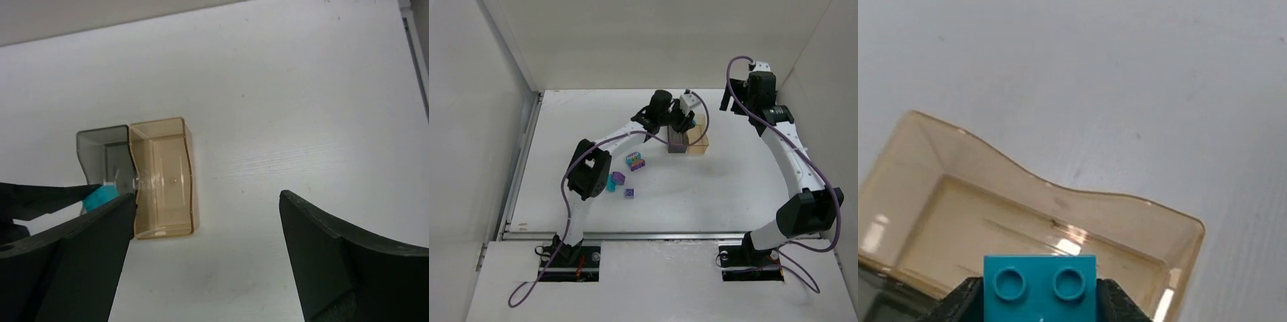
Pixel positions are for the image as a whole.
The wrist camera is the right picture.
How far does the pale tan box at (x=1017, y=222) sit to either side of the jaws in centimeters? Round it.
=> left: 2 cm
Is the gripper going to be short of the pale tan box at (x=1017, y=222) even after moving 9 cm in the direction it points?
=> yep
